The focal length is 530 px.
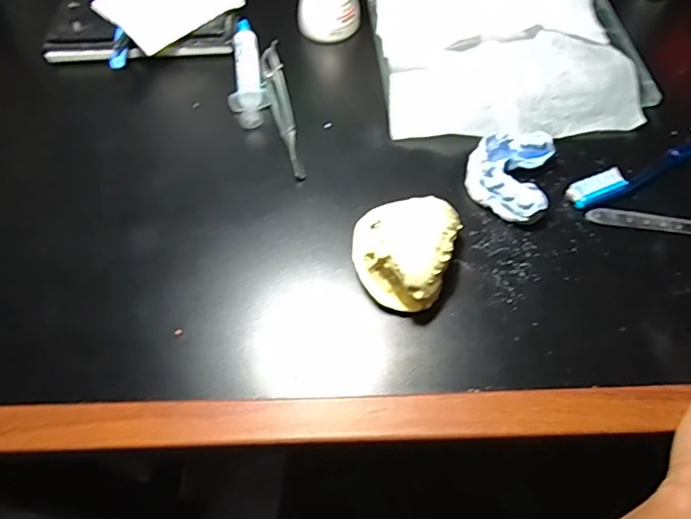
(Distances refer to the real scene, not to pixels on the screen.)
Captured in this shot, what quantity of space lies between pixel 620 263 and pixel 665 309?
0.036m

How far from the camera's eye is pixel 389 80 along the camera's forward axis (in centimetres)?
40.2

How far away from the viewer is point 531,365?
0.300 meters

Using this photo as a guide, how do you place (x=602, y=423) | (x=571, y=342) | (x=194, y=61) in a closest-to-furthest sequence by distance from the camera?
1. (x=602, y=423)
2. (x=571, y=342)
3. (x=194, y=61)

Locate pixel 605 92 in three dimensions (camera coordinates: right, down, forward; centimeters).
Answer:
(18.9, -12.1, 38.5)

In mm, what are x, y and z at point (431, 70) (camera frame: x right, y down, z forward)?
(64, -142, 397)

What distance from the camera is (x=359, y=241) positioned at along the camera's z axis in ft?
1.046

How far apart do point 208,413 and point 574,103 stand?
327 mm

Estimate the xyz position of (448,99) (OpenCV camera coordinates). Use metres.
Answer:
(0.076, -0.118, 0.393)

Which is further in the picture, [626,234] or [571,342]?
[626,234]

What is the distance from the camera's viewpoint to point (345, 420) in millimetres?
283

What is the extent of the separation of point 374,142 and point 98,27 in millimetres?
249

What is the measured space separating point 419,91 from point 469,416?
0.238 meters

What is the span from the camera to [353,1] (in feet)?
1.424

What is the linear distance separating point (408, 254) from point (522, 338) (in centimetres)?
8.5

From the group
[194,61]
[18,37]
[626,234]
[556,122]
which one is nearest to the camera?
[626,234]

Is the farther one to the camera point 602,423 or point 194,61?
point 194,61

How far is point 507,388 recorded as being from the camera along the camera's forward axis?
293 millimetres

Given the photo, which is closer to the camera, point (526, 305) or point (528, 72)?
point (526, 305)

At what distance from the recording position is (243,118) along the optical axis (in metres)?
0.387

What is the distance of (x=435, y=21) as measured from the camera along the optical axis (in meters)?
0.421

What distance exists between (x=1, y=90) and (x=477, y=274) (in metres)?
0.484

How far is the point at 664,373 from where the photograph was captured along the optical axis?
29.2cm
